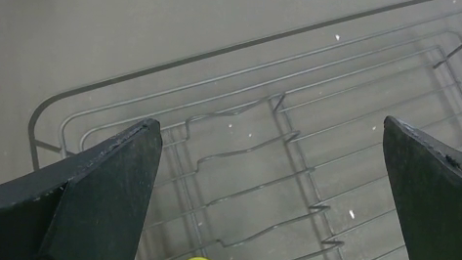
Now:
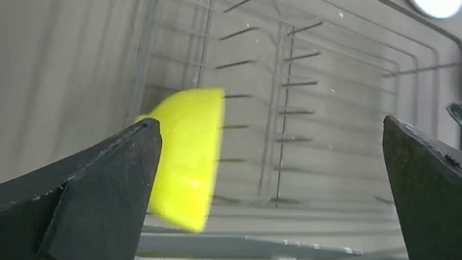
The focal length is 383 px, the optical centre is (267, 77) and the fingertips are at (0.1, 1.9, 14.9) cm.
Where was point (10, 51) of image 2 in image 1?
out of view
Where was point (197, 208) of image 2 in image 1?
out of view
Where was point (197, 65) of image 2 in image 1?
[196, 207]
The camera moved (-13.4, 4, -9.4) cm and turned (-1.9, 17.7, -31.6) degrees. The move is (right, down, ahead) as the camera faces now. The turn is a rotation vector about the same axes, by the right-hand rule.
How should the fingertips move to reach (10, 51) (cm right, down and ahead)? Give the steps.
In image 1: out of view, so can't triangulate
Depth by eye ≈ 30.0 cm
Right of the camera ≈ -20.5 cm
Down from the camera ≈ -2.1 cm
Offset = (right, down, depth) - fingertips = (-20.5, -2.1, 30.0) - (0.1, 1.9, 14.9) = (-20.6, -4.0, 15.1) cm
Between the fingers? no
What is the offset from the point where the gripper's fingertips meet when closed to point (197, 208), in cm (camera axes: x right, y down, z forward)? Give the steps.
In image 1: out of view, so can't triangulate
Depth by eye ≈ 25.1 cm
Right of the camera = (x - centre x) · depth / focal length = (197 - 267) · 25.1 / 383 = -4.6 cm
Down from the camera = (y - centre y) · depth / focal length = (208 - 77) · 25.1 / 383 = 8.6 cm
Offset = (right, down, depth) - fingertips = (-4.6, 8.6, 25.1) - (0.1, 1.9, 14.9) = (-4.7, 6.7, 10.2) cm
Between the fingers? no
